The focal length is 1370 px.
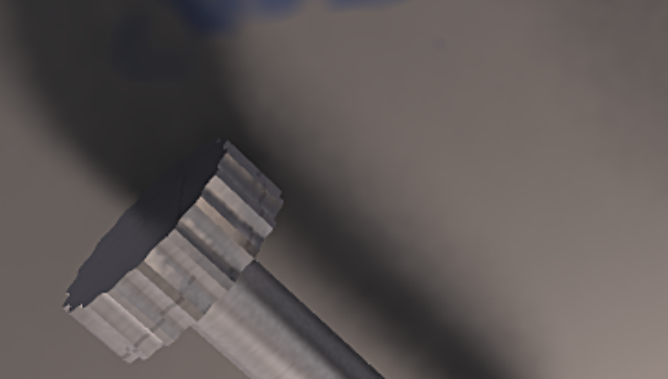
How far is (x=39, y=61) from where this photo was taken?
12.0cm

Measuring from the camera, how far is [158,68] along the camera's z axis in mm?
119

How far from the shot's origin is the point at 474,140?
0.394 feet

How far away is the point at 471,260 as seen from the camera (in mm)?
126

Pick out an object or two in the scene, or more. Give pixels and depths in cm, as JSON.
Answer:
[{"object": "bolt", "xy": [304, 365], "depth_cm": 11.6}]

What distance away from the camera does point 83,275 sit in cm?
11.8

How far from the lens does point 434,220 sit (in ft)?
0.41

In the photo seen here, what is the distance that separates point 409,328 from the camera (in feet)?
0.42
